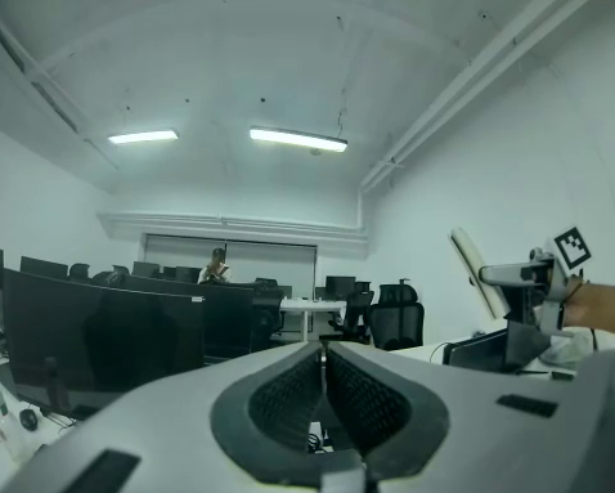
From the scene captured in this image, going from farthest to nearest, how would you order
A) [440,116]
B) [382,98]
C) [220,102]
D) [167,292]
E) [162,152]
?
1. [162,152]
2. [220,102]
3. [382,98]
4. [440,116]
5. [167,292]

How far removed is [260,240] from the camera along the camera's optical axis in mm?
3598

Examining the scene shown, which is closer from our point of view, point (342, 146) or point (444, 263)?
point (444, 263)

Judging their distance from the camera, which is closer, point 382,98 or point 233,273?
point 382,98

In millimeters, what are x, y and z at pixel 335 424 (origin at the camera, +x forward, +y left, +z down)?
(504, -82, 586)

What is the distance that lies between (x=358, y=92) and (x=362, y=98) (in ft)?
0.363

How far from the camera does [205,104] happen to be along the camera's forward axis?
2.188m

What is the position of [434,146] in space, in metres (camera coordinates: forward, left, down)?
(2.009, -1.594, -1.282)

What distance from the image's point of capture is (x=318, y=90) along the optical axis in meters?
2.012

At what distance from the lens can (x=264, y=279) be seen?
2694 millimetres

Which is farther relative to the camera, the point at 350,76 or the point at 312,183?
the point at 312,183

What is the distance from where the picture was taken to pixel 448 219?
1.815 meters

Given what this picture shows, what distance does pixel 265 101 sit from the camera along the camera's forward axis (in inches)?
86.35

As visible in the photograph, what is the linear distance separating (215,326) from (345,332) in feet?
8.250

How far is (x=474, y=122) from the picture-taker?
1358 millimetres

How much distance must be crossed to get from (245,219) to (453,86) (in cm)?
302.8

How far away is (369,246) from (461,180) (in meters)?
2.222

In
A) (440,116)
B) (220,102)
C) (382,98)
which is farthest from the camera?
(220,102)

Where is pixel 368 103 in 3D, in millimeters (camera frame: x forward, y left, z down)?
(2100, -770, -1860)

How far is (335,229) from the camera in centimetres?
318.5

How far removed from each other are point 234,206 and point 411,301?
3.180 metres

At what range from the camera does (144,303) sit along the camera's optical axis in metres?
0.360

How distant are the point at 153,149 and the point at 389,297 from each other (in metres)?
4.505
